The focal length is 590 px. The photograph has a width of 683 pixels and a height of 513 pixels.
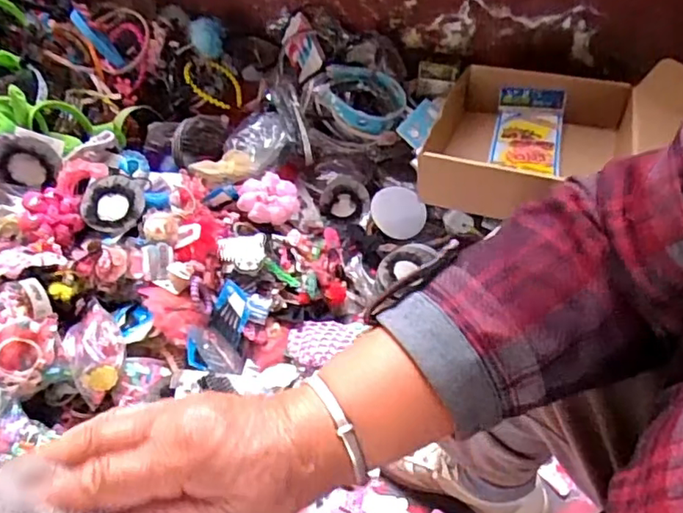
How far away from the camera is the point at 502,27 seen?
4.069 feet

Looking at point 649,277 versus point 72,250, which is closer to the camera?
point 649,277

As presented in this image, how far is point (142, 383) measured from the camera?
2.577ft

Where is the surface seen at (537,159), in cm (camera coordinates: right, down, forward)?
(31.1, -15.4, 92.8)

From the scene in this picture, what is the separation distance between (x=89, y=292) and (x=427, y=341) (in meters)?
0.701

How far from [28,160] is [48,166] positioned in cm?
3.0

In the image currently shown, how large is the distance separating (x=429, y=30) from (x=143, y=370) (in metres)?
0.937

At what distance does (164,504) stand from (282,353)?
626mm

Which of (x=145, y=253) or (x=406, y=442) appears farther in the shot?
(x=145, y=253)

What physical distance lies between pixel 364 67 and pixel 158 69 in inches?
16.71

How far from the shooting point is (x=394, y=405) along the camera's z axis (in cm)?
28.6

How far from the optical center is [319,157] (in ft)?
3.817

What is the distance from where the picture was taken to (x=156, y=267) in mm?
876

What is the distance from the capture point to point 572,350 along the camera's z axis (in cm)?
30.8

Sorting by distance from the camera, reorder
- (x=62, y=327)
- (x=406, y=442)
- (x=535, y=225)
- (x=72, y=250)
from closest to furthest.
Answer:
(x=406, y=442), (x=535, y=225), (x=62, y=327), (x=72, y=250)

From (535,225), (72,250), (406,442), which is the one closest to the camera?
(406,442)

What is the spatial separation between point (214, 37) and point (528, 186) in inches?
30.88

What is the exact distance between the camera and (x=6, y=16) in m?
1.064

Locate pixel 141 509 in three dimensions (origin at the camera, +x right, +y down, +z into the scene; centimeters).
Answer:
(-8.3, 10.5, 24.3)

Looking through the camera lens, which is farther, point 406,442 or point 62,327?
point 62,327

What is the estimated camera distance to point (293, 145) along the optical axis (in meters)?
1.099

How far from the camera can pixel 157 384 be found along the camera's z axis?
2.624ft

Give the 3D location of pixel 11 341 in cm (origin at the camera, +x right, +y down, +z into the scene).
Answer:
(-41.6, 10.7, 73.8)
